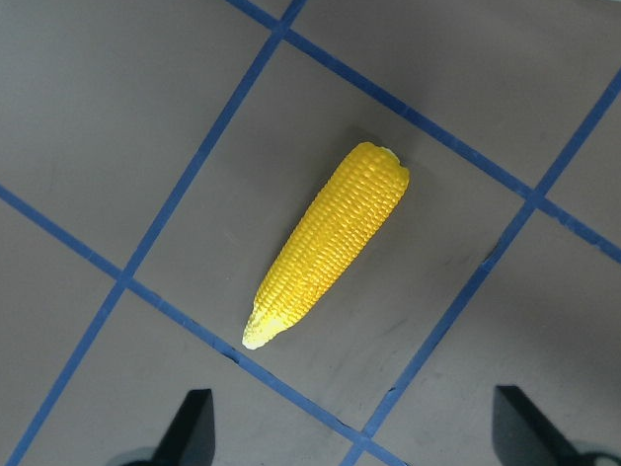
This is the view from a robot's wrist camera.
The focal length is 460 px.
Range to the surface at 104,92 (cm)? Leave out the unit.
36.8

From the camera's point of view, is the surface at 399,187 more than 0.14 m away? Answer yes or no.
Yes.

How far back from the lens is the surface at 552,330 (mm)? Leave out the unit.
352

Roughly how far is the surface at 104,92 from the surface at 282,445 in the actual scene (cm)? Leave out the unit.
32.3

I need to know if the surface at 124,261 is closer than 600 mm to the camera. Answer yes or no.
Yes.

